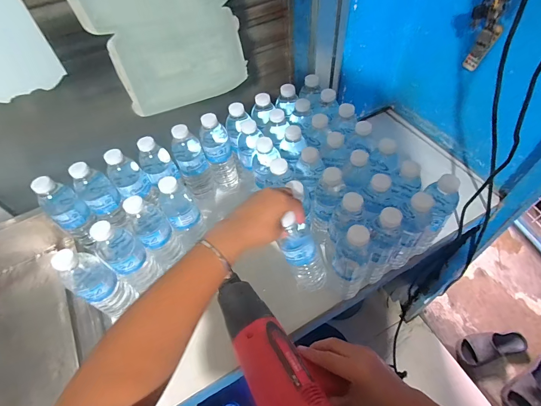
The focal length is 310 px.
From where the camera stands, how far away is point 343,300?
0.59 m

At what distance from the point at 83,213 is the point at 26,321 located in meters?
0.22

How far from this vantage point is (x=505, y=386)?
1.21m

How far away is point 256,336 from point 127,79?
0.48 meters

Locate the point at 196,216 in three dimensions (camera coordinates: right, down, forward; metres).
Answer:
(-0.140, 0.025, 0.589)

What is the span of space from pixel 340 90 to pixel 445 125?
0.29 metres

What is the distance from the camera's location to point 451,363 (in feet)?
4.09

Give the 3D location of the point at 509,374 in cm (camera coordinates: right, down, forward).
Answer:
(98.4, 70.4, 122.8)

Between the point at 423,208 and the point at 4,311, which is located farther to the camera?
the point at 4,311

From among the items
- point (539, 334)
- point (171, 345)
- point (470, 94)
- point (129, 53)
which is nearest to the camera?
point (171, 345)

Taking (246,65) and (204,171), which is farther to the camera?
(204,171)

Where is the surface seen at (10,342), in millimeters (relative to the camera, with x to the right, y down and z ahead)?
(-471, 254, 579)

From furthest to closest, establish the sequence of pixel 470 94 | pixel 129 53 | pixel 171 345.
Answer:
pixel 470 94, pixel 129 53, pixel 171 345

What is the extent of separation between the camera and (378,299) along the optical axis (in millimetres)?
1374

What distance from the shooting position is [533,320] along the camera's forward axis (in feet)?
4.60

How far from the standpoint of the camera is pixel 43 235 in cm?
62.6

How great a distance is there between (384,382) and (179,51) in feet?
1.96

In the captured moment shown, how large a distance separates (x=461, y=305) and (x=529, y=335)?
305mm

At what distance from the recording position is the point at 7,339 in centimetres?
58.0

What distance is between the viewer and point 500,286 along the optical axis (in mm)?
1491

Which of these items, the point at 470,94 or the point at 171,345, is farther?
the point at 470,94

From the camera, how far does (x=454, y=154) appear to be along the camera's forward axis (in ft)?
2.58

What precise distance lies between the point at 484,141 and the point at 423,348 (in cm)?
98.8
